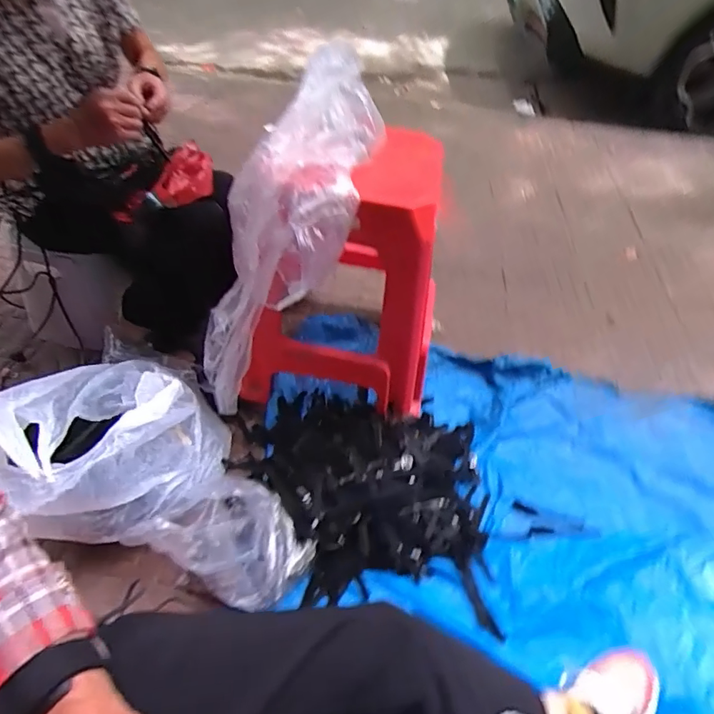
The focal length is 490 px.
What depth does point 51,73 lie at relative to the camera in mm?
827

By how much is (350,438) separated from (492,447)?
1.067 feet

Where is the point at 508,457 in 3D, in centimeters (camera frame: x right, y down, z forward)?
(32.1, 21.2, 104.6)

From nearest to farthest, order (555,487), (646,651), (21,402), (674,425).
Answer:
(21,402) < (646,651) < (555,487) < (674,425)

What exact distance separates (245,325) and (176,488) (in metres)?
0.303

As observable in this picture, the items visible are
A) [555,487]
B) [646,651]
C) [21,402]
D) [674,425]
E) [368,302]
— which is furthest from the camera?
[368,302]

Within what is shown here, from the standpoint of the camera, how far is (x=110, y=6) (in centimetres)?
85.8

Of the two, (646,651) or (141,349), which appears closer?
(646,651)

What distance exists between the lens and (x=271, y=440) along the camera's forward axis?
1.032m

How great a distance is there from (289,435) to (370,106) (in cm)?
63.3

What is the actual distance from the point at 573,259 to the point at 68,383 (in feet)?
5.481

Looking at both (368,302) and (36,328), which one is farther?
(368,302)

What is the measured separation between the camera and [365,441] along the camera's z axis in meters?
0.940

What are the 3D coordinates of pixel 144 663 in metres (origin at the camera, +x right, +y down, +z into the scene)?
(-0.200, 0.289, 0.466)

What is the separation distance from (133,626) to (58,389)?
0.478 meters

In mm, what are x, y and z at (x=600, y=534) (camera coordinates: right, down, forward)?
(466, 340, 948)

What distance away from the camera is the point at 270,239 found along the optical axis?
30.59 inches

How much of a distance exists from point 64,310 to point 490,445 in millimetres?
1005

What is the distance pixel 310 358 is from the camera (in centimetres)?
97.5

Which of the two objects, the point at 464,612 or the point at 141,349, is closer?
the point at 464,612

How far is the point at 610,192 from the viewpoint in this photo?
1979mm

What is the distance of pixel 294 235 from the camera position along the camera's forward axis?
30.60 inches

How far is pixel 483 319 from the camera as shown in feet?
4.448
